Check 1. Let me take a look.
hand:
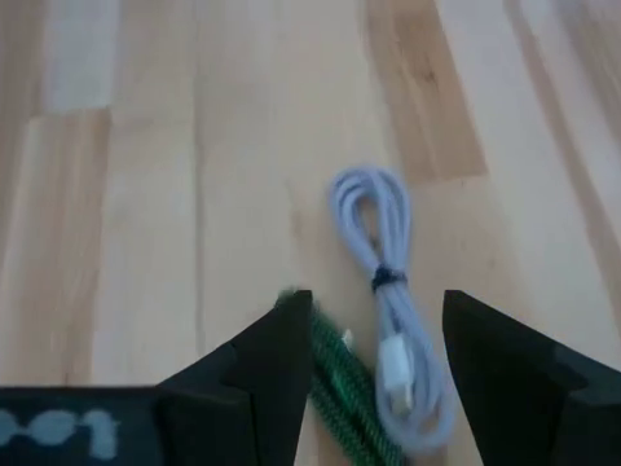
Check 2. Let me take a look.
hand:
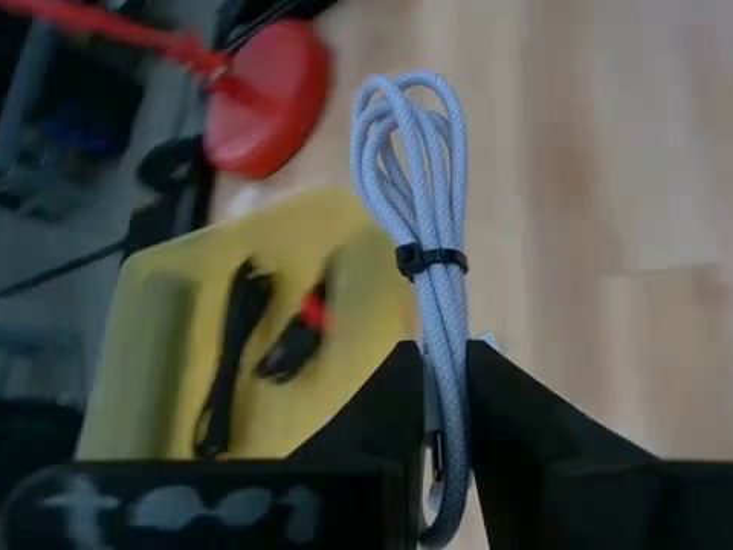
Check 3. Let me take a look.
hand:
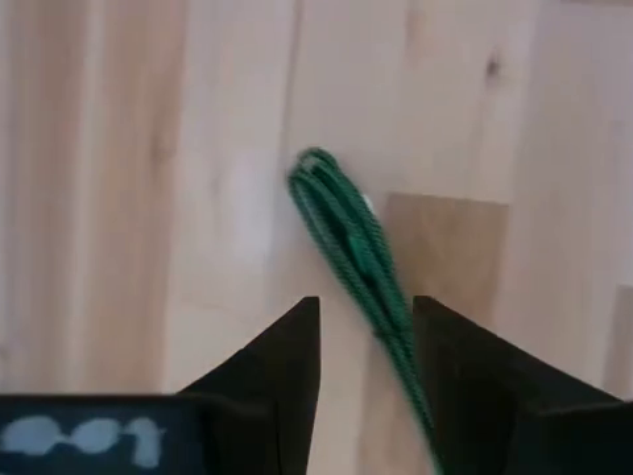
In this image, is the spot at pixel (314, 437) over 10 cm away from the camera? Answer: Yes.
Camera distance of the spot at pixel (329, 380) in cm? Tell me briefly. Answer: It's 17.5 cm away.
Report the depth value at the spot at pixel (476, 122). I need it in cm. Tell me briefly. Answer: About 16.0 cm from the camera.
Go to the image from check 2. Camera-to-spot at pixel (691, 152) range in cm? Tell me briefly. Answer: The camera is 21.1 cm from the spot at pixel (691, 152).
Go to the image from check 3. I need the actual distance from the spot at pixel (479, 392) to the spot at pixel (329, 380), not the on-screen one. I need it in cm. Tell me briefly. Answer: Best guess: 11.4 cm.
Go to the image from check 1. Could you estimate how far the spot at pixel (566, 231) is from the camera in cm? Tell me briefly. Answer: The camera is 16.9 cm from the spot at pixel (566, 231).
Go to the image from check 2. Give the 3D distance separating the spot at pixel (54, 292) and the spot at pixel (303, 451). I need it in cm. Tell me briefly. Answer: Best guess: 363.6 cm.
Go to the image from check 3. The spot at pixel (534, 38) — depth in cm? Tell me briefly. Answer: About 15.5 cm from the camera.
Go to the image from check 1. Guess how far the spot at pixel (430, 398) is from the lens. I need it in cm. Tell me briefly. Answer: Maybe 13.8 cm.
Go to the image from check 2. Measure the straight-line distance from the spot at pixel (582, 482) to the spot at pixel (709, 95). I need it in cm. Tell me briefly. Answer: Around 23.2 cm.
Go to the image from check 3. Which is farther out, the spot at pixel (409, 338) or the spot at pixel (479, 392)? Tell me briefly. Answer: The spot at pixel (409, 338), by depth.
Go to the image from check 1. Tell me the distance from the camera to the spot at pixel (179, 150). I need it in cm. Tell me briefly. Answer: Approximately 20.7 cm.
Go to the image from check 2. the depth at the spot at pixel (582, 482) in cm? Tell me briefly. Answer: I'd estimate 5.3 cm.
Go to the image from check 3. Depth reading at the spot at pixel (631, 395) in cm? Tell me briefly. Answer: It's 15.7 cm away.
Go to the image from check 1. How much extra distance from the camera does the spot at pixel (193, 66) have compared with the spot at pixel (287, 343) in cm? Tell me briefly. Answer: by 15.0 cm
